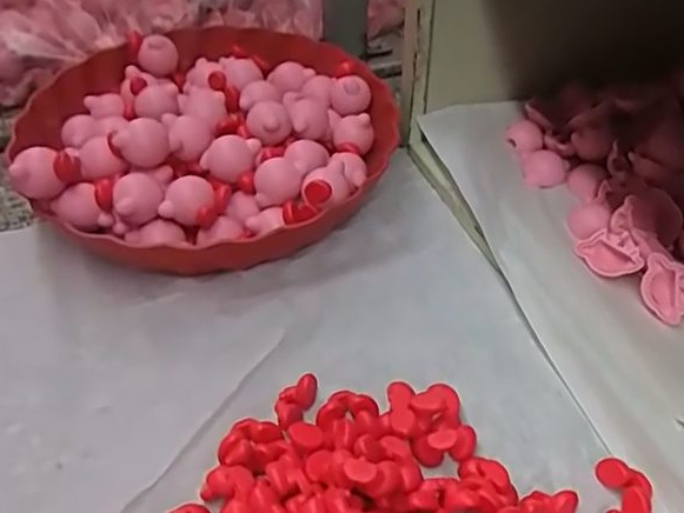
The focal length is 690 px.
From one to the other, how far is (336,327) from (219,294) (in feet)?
0.235

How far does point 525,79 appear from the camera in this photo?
493 millimetres

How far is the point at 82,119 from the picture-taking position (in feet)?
1.583

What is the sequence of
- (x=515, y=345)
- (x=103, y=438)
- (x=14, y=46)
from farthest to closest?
(x=14, y=46)
(x=515, y=345)
(x=103, y=438)

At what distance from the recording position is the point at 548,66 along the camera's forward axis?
0.493m

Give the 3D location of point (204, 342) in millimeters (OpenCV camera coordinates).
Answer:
(-75, 47, 382)

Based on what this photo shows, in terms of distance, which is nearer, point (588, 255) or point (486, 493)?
point (486, 493)

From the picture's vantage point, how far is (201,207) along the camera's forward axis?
0.401 metres

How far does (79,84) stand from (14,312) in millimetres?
190

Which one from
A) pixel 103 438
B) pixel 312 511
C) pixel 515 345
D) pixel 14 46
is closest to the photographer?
pixel 312 511

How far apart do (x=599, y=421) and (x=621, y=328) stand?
0.056 metres

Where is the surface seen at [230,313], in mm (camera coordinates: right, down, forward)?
(-63, 32, 395)

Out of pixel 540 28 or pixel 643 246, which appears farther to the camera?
pixel 540 28

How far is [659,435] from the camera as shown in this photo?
0.329 meters

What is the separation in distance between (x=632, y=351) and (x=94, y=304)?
0.300 meters

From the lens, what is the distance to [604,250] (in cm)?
40.0

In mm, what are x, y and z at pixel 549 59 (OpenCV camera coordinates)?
(150, -143, 490)

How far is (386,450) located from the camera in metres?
0.312

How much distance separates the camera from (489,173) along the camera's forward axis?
0.451 m

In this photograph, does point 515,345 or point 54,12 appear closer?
point 515,345

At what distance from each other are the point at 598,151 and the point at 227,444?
0.301 m

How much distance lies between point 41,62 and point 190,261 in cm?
24.7

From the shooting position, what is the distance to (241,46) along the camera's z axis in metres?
0.533
